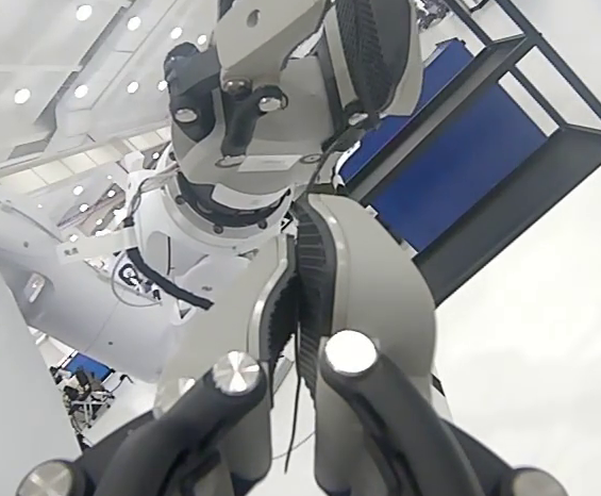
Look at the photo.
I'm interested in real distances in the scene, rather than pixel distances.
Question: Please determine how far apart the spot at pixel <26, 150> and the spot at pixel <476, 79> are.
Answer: 21.1 feet

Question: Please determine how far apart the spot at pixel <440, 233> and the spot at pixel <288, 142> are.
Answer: 5.2 feet

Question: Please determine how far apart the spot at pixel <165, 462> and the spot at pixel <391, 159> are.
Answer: 4.9 feet

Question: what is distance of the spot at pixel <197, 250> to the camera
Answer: 1.0 feet

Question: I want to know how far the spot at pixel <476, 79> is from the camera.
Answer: 4.4 feet

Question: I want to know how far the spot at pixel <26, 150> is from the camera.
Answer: 20.8 feet

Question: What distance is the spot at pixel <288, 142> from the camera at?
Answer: 0.7 feet

